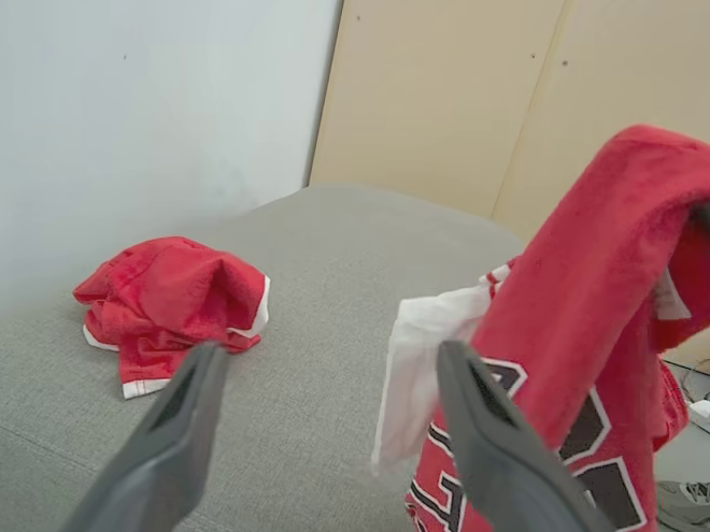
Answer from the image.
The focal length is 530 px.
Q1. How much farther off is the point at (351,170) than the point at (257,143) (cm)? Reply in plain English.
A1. Roughly 29.3cm farther from the camera.

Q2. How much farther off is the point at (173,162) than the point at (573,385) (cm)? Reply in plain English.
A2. Roughly 84.0cm farther from the camera.

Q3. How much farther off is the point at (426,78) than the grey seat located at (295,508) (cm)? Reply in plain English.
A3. Roughly 114.3cm farther from the camera.

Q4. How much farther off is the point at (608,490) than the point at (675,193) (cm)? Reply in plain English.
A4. Roughly 3.2cm farther from the camera.

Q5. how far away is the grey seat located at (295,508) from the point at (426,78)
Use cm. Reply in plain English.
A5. It comes to 134.8cm.

